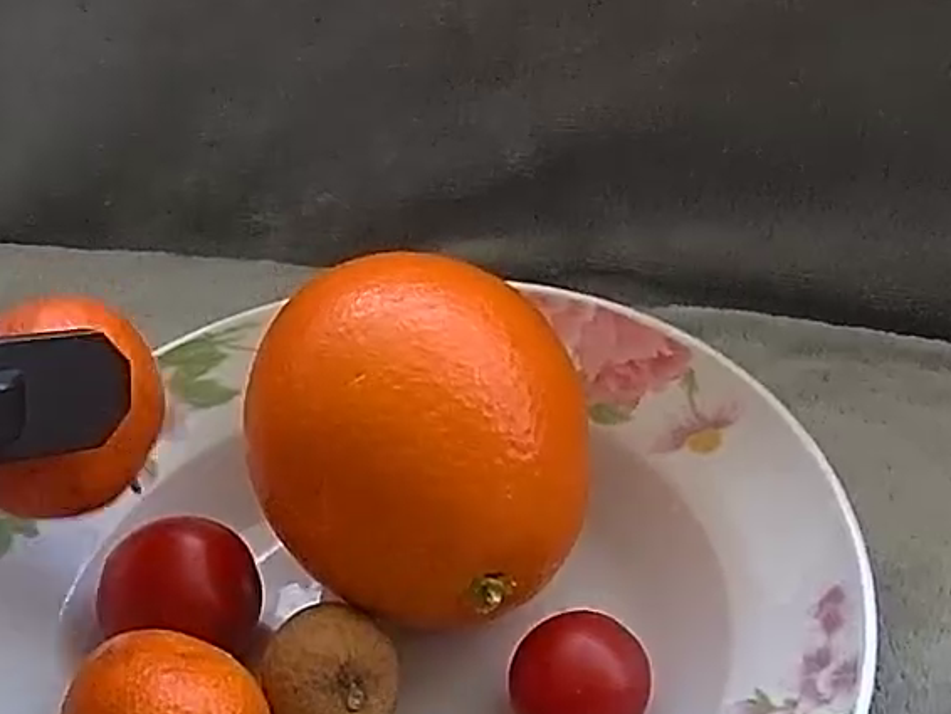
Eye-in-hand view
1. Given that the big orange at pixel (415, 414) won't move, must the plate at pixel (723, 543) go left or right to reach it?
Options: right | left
left
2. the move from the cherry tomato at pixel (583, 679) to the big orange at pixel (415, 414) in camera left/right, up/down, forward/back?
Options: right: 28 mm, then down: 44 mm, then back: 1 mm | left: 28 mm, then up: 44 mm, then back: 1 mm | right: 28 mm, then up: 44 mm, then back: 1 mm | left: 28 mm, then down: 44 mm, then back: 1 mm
left: 28 mm, then up: 44 mm, then back: 1 mm
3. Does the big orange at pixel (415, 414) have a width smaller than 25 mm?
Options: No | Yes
No
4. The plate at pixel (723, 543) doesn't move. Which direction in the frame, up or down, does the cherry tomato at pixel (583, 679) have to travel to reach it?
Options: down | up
up
